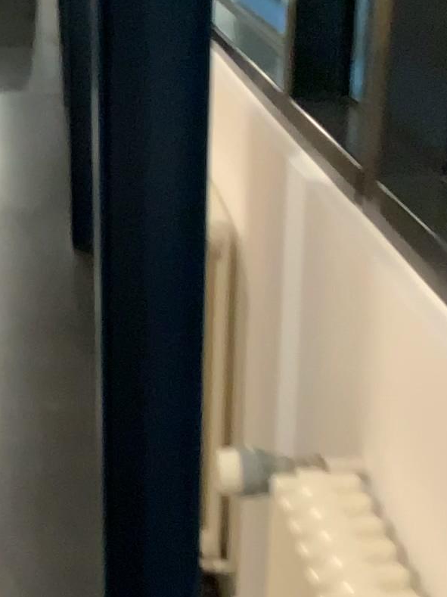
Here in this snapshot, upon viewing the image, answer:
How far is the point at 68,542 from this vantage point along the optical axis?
2.80 m

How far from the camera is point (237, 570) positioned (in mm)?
2157

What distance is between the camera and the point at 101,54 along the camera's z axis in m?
1.70

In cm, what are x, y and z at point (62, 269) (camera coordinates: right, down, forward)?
(-62, -11, 464)

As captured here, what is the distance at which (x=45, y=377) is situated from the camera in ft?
12.2

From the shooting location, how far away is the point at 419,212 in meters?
1.34

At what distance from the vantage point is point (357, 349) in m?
1.48

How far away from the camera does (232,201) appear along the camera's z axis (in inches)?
71.4

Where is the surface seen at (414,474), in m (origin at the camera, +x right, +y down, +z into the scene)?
(0.18, 0.17, 1.20)

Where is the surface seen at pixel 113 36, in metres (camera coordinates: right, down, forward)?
(-0.15, -0.35, 1.66)

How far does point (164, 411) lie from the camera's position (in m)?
1.80

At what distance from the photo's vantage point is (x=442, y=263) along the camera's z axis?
1.18 m
